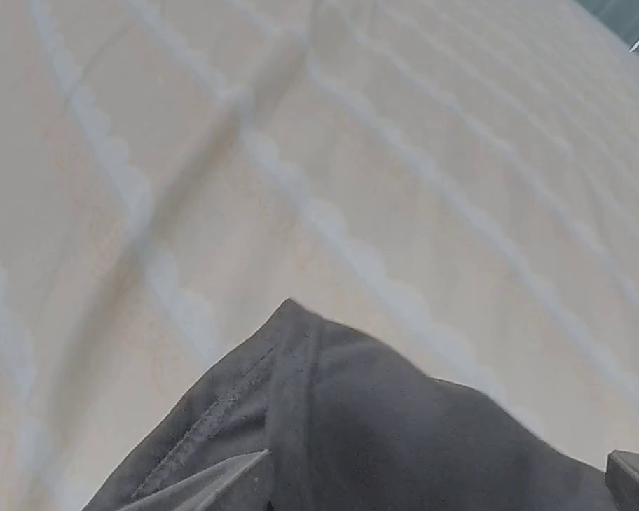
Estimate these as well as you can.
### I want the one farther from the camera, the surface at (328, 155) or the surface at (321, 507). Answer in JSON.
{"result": "surface at (328, 155)"}

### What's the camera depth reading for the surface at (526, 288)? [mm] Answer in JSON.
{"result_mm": 181}

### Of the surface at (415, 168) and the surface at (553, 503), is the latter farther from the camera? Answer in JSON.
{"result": false}

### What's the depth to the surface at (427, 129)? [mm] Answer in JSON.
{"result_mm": 236}

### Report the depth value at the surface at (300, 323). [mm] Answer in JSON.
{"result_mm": 139}

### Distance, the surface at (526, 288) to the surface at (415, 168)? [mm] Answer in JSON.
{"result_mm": 98}

